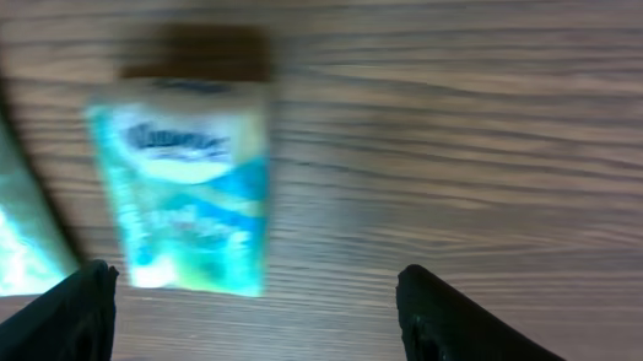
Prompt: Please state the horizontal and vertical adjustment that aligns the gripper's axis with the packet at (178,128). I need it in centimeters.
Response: Shift 2.5 cm to the left and 2.7 cm up.

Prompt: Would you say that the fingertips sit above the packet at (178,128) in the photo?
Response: No.

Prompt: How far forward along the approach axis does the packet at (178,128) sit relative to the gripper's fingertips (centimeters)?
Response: 3.0 cm.

